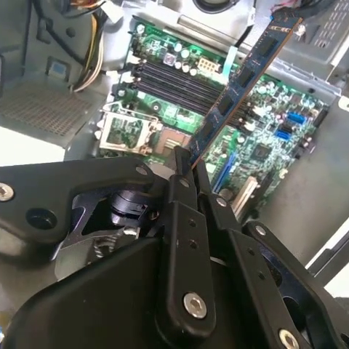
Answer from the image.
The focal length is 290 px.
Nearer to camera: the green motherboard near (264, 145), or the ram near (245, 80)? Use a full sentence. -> Comparing the green motherboard near (264, 145) with the ram near (245, 80), the nearer to the camera is the ram.
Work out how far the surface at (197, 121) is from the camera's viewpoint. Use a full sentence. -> The depth of the surface at (197, 121) is 354 millimetres.
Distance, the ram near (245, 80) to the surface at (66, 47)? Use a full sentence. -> The estimated distance from the surface at (66, 47) to the ram near (245, 80) is 260 millimetres.
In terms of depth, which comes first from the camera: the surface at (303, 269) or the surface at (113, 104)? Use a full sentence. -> Between the surface at (303, 269) and the surface at (113, 104), the one that comes first in depth is the surface at (303, 269).
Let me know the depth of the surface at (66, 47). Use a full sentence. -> From the look of it, the surface at (66, 47) is 321 millimetres from the camera.
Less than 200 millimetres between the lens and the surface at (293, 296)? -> Yes.
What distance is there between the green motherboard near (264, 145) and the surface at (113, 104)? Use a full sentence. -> The green motherboard near (264, 145) and the surface at (113, 104) are 195 millimetres apart.
